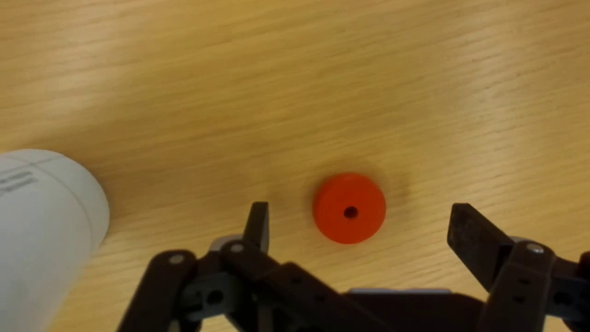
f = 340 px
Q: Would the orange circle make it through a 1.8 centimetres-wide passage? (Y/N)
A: N
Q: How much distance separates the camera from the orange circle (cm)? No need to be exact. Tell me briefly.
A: I'd estimate 17 centimetres.
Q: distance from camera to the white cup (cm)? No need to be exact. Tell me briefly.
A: About 13 centimetres.
